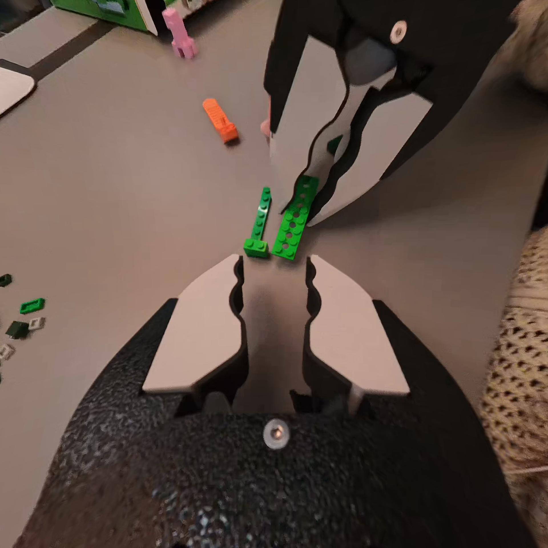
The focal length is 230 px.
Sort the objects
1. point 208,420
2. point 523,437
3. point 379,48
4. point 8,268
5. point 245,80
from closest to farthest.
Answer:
point 208,420 → point 379,48 → point 523,437 → point 8,268 → point 245,80

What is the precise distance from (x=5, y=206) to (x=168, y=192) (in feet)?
0.542

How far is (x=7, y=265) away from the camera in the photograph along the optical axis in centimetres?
19.4

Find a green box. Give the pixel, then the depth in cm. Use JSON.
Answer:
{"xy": [118, 12], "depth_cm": 32.6}

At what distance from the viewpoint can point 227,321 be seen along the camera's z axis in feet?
0.271

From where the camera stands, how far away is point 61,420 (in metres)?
0.142

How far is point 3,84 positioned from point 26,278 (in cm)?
33.0

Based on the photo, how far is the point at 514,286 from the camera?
0.595 feet

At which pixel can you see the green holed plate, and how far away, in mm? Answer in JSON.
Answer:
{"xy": [289, 237], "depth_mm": 161}

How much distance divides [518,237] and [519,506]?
0.188m

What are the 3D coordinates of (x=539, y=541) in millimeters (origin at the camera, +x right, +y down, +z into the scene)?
(171, 173, 149)

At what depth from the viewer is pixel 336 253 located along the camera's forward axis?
0.166 metres

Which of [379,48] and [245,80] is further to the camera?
[245,80]

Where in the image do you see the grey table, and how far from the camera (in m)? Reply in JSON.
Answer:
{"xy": [118, 177], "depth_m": 0.221}

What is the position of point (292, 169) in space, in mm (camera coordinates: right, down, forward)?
(11, -62, 137)

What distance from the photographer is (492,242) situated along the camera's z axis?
155 mm

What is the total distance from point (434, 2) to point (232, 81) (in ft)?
0.778

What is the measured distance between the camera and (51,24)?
0.379 metres

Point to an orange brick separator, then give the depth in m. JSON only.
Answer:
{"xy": [221, 120], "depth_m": 0.221}

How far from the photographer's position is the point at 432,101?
11.1 centimetres

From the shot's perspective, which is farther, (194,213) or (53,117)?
(53,117)
